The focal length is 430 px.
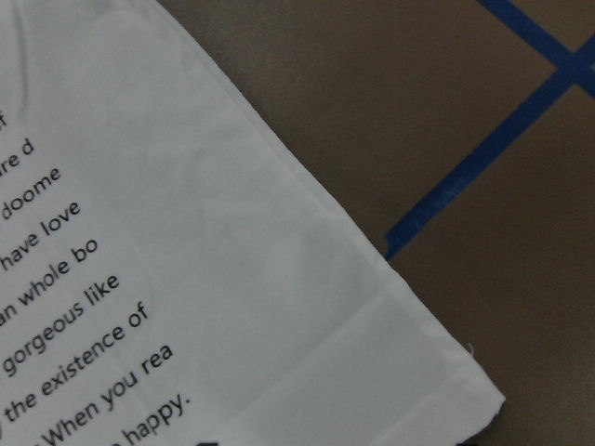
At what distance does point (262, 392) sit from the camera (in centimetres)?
19.9

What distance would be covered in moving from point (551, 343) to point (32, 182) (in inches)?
10.50

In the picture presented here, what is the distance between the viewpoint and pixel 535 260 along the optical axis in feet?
0.63

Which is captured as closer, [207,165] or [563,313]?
[563,313]

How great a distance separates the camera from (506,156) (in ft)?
0.66

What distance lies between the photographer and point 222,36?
22.9cm

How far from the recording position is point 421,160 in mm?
205

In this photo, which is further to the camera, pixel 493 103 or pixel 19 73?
pixel 19 73

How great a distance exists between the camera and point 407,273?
0.20 m

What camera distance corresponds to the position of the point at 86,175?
224 mm

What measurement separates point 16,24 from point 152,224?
14.4 centimetres

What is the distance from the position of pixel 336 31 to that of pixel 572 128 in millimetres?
122

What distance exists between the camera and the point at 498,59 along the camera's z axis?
0.21 m

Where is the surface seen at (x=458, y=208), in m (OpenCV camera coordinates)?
(0.074, -0.006, 0.200)

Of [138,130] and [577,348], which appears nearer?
[577,348]

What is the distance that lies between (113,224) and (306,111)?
11.3 centimetres

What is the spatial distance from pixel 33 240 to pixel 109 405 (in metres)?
0.09

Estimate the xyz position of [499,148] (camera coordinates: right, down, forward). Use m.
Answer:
(0.094, -0.034, 0.201)

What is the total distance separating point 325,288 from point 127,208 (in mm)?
108

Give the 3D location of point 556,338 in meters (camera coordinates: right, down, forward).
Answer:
(0.113, 0.051, 0.187)

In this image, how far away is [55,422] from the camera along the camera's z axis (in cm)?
21.1
